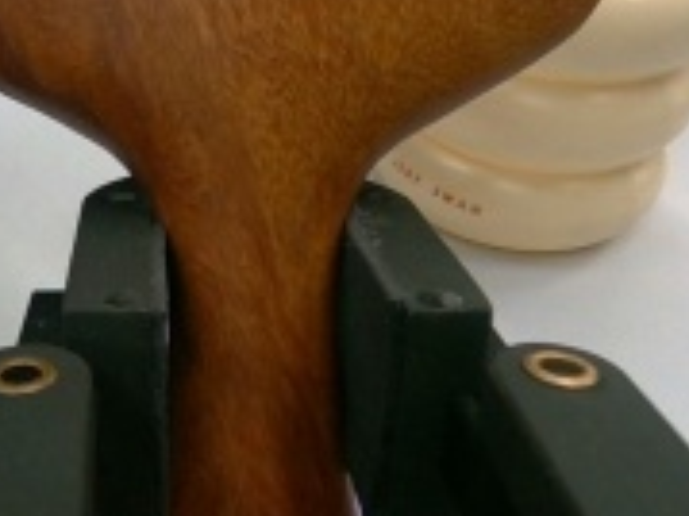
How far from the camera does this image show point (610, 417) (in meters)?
0.073

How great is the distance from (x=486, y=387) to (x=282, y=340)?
23 mm

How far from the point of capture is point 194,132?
0.090m

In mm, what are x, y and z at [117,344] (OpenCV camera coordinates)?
(-21, 8, 76)

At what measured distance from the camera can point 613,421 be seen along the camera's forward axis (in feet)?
0.237

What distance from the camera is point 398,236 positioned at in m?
0.093

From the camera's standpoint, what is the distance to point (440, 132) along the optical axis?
11.28 inches

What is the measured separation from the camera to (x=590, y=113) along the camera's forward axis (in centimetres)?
27.2

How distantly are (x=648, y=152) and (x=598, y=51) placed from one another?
0.161 feet

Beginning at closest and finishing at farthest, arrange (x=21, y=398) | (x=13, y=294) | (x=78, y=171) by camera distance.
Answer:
(x=21, y=398) < (x=13, y=294) < (x=78, y=171)

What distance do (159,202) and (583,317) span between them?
22.0 cm

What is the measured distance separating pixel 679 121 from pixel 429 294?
23.4 centimetres

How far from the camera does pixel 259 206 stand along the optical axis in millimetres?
91

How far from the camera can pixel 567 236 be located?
0.301 meters

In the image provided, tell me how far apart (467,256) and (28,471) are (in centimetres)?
25.7

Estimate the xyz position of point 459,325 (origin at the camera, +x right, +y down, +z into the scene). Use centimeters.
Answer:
(1.0, 0.6, 7.9)

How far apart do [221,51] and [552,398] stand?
4.8cm

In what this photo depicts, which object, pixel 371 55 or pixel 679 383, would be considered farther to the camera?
pixel 679 383

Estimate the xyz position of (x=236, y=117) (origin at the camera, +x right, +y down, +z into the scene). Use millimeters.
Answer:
(-12, -15, 90)

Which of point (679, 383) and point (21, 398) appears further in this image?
point (679, 383)

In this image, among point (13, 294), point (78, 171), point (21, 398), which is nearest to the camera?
point (21, 398)

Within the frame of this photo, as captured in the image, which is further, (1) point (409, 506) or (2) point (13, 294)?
(2) point (13, 294)

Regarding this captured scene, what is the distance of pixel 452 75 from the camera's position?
0.098 m
